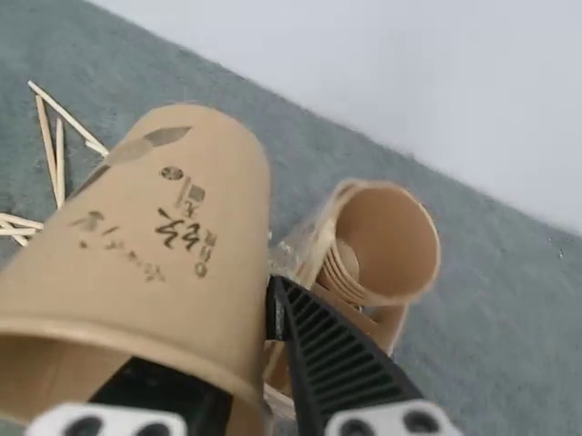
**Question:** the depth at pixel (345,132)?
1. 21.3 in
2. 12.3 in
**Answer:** 1.

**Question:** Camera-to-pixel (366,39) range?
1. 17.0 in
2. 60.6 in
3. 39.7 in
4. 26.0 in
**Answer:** 1.

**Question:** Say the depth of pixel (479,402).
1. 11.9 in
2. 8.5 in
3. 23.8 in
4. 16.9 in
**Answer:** 4.

